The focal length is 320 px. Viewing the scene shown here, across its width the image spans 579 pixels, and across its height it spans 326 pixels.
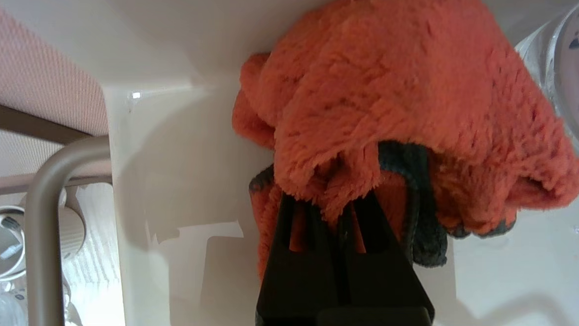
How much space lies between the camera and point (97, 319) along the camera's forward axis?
39.6 centimetres

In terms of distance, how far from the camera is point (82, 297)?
0.40 meters

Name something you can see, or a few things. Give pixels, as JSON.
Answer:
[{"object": "towel", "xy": [396, 101]}]

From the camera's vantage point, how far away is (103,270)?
1.310 feet

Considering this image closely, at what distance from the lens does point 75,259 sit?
39.6 centimetres

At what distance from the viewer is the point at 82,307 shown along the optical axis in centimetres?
39.8

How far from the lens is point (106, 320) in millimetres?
396

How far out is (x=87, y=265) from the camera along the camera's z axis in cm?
39.9
